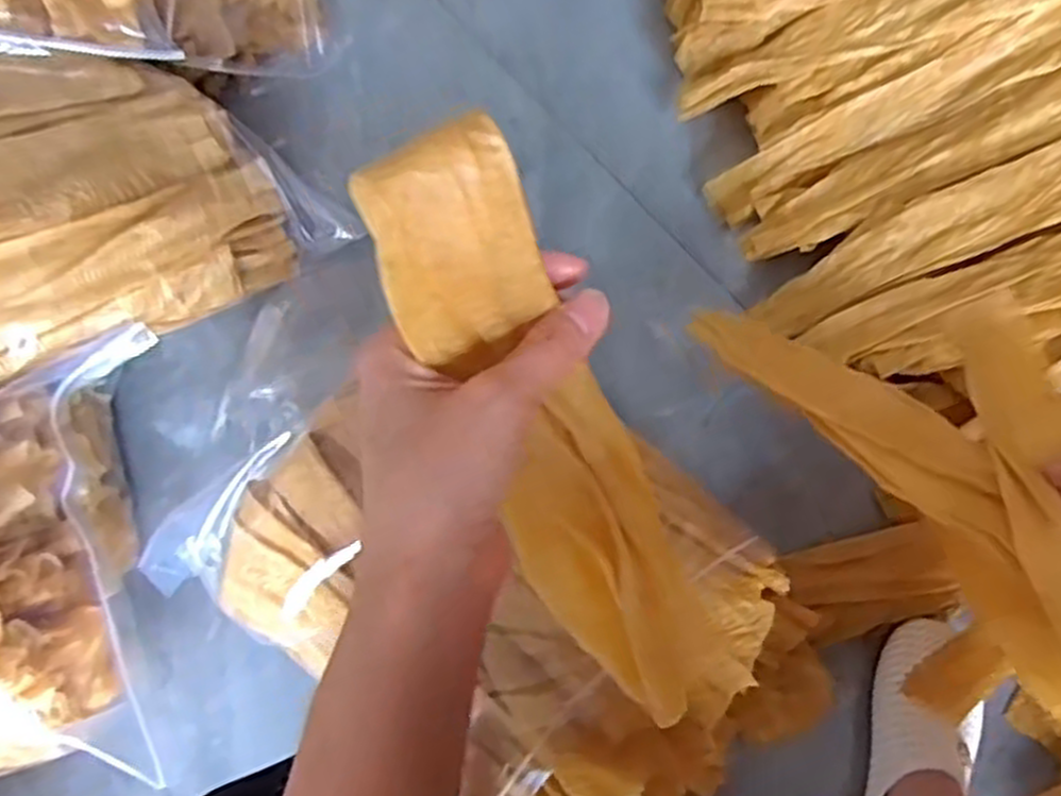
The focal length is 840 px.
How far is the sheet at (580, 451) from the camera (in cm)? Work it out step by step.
Opposite edges: (401, 147), (709, 720)
Actual size ~ 27.1 cm
Size in pixels = sqrt((709 - 401)**2 + (720 - 147)**2) = 651 px
Distance from the camera = focal length * actual size / size in pixels = 840 * 27.1 / 651 = 35.0 cm
